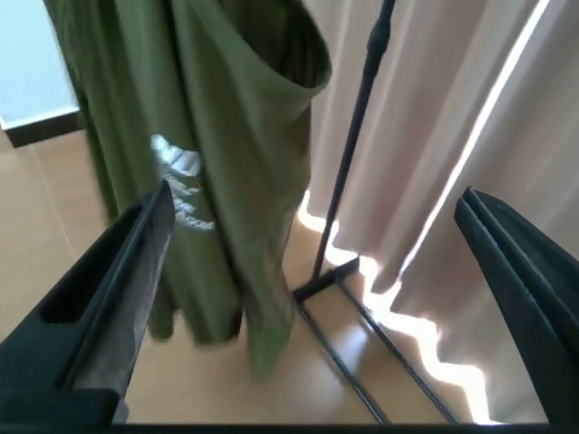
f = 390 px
The scene depth at point (5, 234) is 134.1cm.
Along the camera's viewing axis, point (544, 74) is 58.4cm out.
Point (82, 204) has a depth from the camera of 143.4cm.
Point (380, 333) lies at roughly 112.3cm from the camera.
Point (69, 189) and point (82, 204) are 10.6cm apart.
Point (69, 189) is at a depth of 148.0cm.
